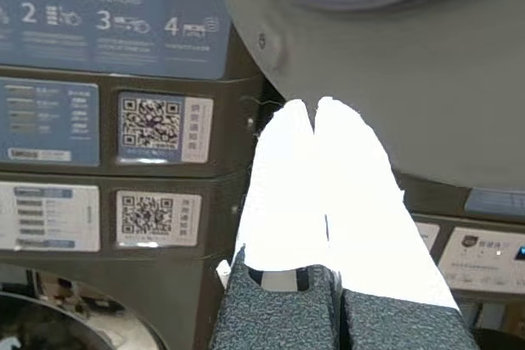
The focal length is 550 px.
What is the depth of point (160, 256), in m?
0.721
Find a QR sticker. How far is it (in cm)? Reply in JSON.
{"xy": [162, 127], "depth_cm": 60.8}
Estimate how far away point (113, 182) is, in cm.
63.8
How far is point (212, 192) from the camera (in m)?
0.673
